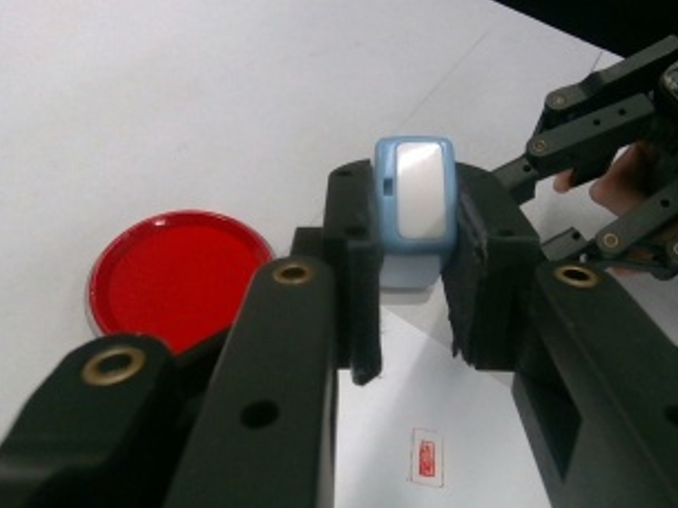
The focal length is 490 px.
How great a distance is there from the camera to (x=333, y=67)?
34.0 centimetres

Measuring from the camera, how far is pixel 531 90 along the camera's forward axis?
362 millimetres

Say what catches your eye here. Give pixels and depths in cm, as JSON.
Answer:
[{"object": "stamp", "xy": [413, 206], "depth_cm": 10.0}]

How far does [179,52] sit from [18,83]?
9.3 cm

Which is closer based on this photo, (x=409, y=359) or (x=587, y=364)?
(x=587, y=364)

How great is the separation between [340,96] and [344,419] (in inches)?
8.36

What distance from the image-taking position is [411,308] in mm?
236

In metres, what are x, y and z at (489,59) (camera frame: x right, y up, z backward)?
(0.121, 0.157, -0.378)

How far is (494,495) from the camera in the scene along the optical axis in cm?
19.1

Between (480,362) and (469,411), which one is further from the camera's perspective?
(469,411)

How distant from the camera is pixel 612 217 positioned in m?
0.293

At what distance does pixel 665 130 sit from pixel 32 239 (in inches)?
10.71

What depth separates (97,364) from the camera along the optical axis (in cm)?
6.3

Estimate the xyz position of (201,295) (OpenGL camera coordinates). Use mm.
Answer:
(-58, -18, -211)

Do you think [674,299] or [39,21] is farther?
[39,21]

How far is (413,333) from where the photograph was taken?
0.228m

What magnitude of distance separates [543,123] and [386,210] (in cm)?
12.4

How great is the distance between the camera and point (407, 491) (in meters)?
0.187
